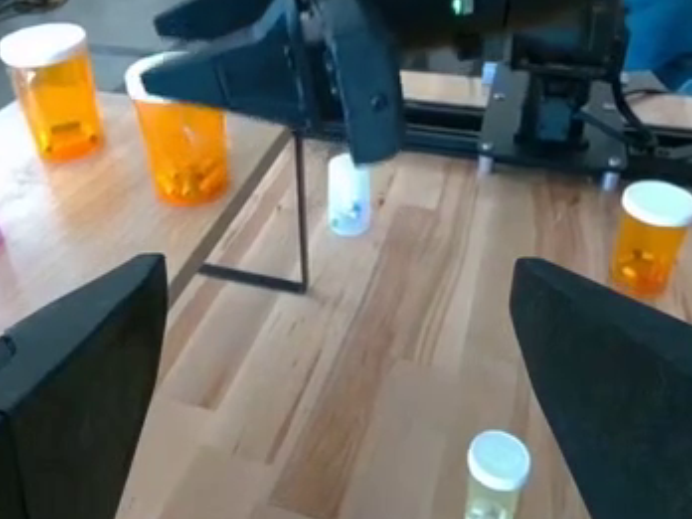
Input: Sorting detections by x ascending, would the white cap at <659, 201> come before or after an object sitting exactly at the image centre?
a: before
b: after
Output: b
Input: Pulling the white cap at <659, 201> to centre it in the picture: is the leading edge its right or left side?
a: left
b: right
Output: a
